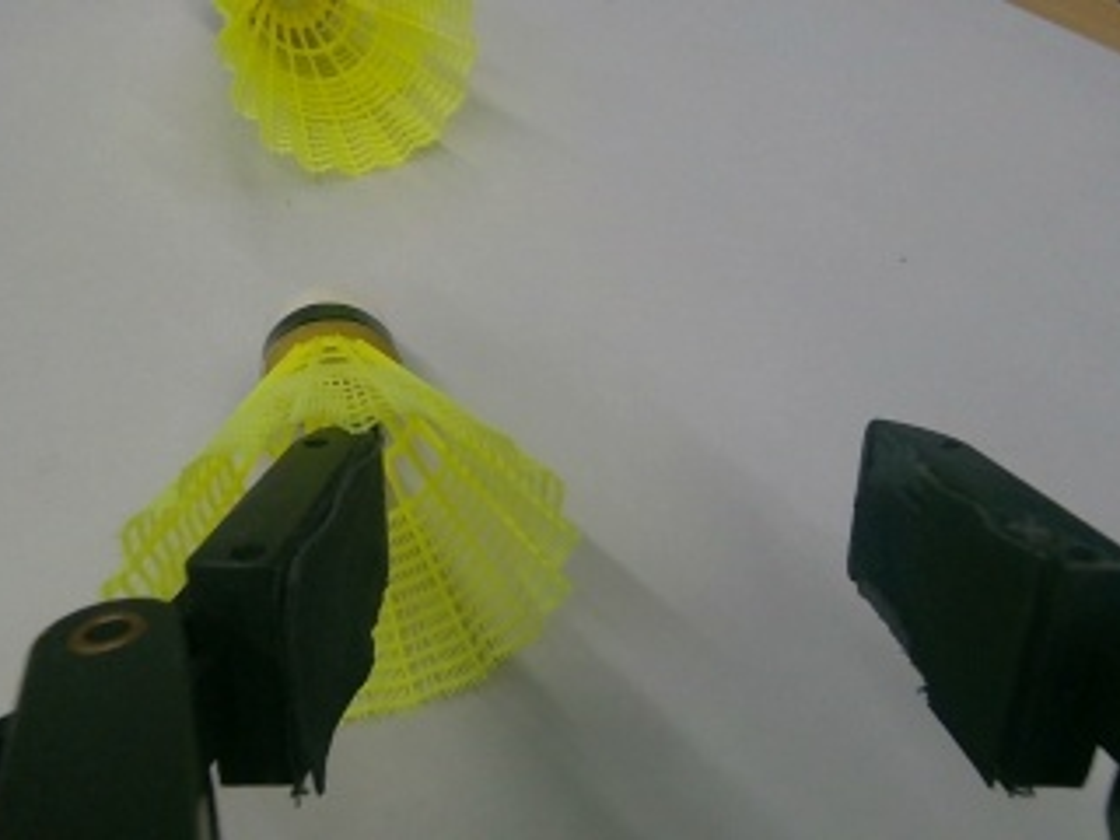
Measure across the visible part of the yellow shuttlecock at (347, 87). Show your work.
Physical size ≈ 5.9 cm
Edges: (236, 87), (463, 87)
Size in the image = 463 − 236 = 227 px
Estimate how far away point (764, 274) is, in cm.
20.1
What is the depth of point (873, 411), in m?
0.178
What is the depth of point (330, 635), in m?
0.075
